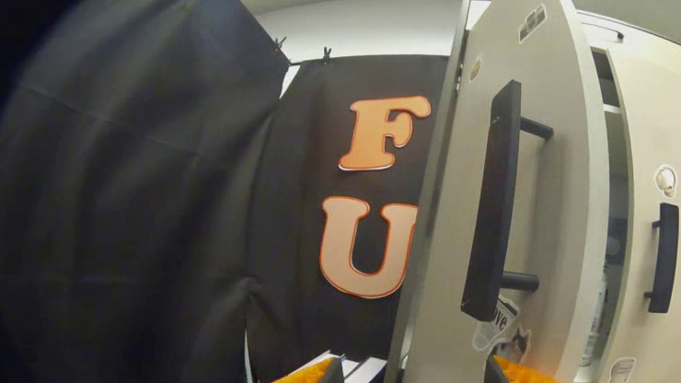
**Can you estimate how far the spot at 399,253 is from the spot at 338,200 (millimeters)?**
269 millimeters

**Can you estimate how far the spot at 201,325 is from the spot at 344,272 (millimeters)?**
474 millimeters

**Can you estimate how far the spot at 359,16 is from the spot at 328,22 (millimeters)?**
177 millimeters

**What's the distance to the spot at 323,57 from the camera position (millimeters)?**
1210 millimeters

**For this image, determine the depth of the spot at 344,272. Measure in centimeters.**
86.1 centimeters

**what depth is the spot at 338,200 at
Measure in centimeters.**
91.8 centimeters

